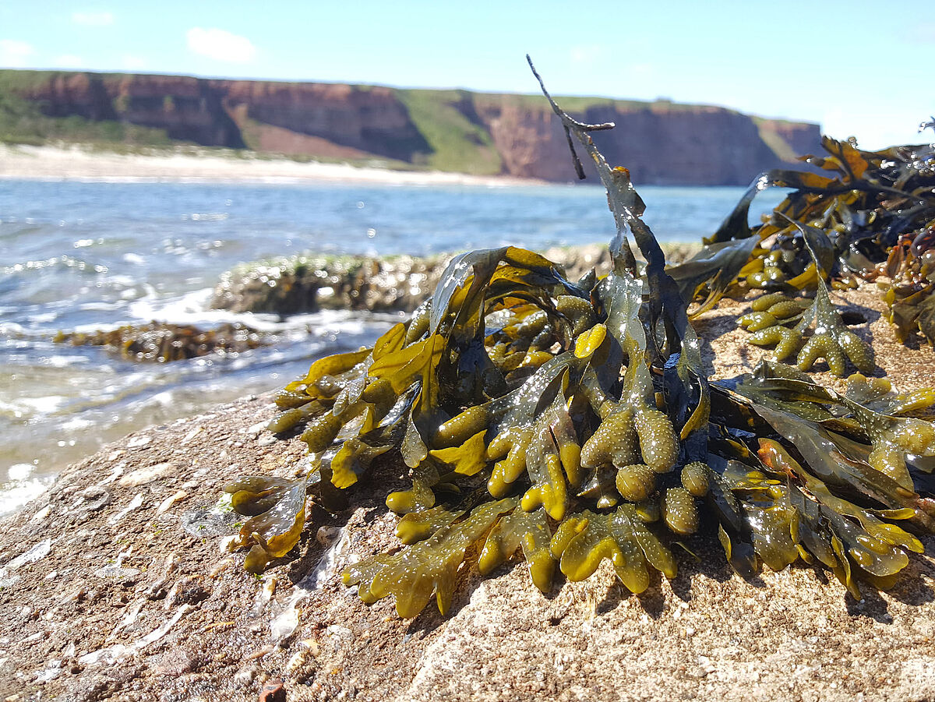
How far is the submerged rock at pixel (368, 281) from me, looking through this camera in feet?
13.6
